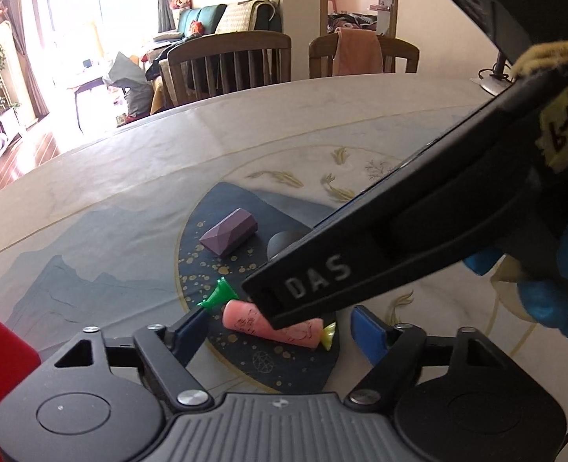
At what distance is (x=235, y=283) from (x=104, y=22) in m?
4.848

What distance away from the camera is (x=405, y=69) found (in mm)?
926

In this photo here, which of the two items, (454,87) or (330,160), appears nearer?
(330,160)

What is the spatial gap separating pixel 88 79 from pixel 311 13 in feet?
6.925

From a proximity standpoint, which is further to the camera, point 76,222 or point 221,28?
point 221,28

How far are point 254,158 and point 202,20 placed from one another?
3.087 metres

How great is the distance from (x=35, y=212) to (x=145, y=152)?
5.93 inches

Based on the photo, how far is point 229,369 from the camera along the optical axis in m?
0.141

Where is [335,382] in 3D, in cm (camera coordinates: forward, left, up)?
(13.5, -2.6, -7.7)

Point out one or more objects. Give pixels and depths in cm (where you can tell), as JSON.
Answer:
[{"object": "pink carrot toy", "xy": [244, 319], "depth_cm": 14.8}, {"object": "blue glove", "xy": [550, 293]}, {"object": "purple faceted block", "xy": [230, 232], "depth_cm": 19.1}]

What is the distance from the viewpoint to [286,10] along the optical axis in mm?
1569

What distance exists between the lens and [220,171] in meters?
0.268

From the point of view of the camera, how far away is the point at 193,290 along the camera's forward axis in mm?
177

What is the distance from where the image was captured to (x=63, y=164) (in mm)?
313

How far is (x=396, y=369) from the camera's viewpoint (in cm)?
7.3

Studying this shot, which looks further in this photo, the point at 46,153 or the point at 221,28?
the point at 46,153

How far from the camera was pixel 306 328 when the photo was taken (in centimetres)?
14.4

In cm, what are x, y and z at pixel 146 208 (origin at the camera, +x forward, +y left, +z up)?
(23.4, 11.9, 2.0)
